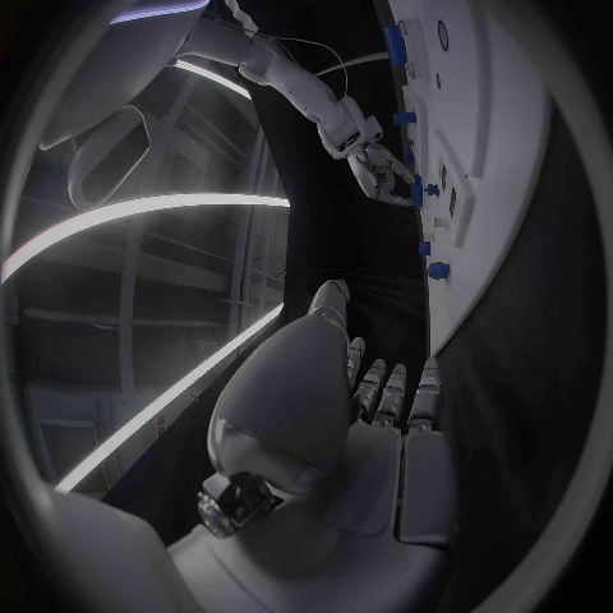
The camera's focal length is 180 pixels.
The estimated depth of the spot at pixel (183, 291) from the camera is 5.9 feet.
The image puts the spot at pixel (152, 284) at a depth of 4.8 feet.
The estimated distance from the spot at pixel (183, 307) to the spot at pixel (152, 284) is 1.5 feet.
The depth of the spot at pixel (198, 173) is 6.6 feet.
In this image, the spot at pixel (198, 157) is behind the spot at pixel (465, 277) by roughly 6.1 feet.
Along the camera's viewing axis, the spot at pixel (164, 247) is 5.3 feet out.
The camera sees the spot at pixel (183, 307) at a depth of 6.0 feet.
